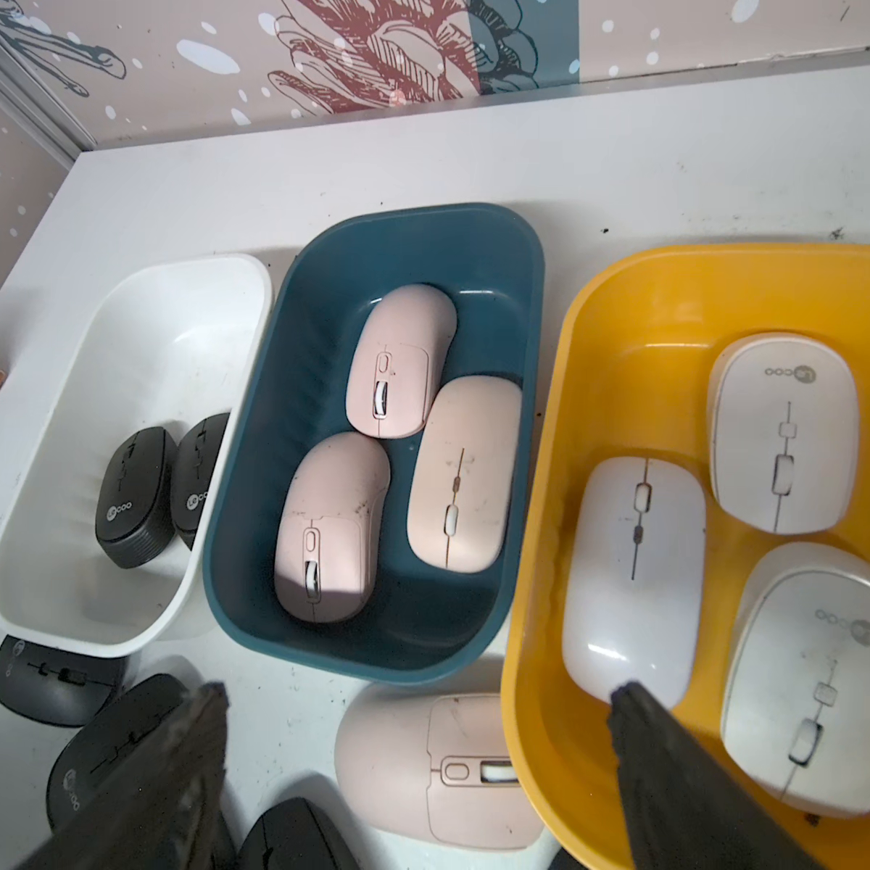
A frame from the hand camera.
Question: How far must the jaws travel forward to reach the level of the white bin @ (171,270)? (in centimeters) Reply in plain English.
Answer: The approach depth from the fingertips to the white bin @ (171,270) is about 32.4 centimeters.

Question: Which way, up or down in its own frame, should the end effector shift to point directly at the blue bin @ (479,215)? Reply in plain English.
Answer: In the gripper's frame, pointing straight at the blue bin @ (479,215) requires the gripper to move up.

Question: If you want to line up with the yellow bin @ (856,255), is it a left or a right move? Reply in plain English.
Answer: To line up with the yellow bin @ (856,255), the gripper must shift right.

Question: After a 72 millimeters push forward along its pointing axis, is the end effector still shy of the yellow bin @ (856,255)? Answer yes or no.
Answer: Yes.

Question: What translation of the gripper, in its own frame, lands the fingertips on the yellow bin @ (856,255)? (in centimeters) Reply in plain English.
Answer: The fingertips will meet the yellow bin @ (856,255) after a gripper-frame move of 18.8 centimeters right, 5.7 centimeters up and 15.8 centimeters forward.

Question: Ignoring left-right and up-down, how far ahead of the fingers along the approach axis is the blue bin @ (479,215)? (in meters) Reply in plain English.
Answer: Moving straight along its axis, the tool tip reaches the level of the blue bin @ (479,215) after 0.246 meters.

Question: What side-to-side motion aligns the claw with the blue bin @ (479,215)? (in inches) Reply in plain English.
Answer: The side offset from the fingertips to the blue bin @ (479,215) works out to 1.3 inches right.

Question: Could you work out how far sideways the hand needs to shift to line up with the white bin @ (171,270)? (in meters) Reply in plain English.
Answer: With respect to the gripper tips, the lateral displacement of the white bin @ (171,270) is 0.194 meters left.

